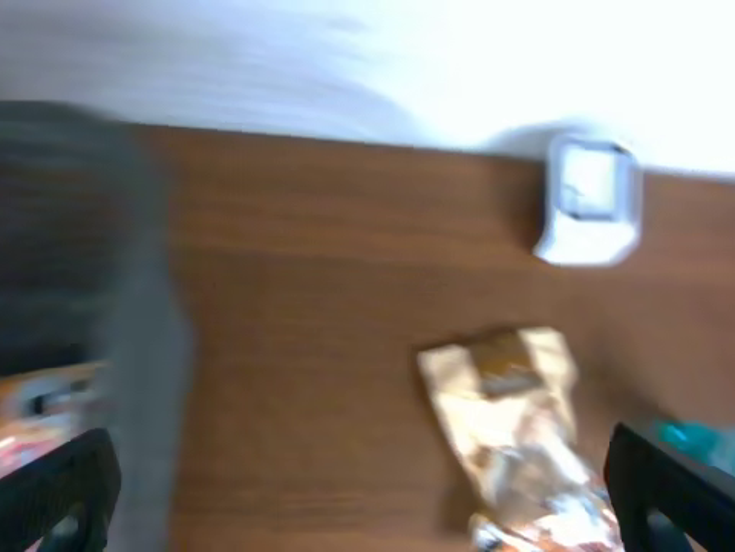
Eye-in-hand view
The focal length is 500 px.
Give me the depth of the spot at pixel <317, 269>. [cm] Somewhere near 55.6cm.
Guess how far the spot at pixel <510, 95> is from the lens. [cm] Maybe 53.1cm.
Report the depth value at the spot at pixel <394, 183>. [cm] Looks like 60.1cm.
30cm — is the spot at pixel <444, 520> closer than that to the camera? Nope
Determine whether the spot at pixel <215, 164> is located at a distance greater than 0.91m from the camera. Nope
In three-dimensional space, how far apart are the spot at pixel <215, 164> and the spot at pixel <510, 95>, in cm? 34.4cm or so.
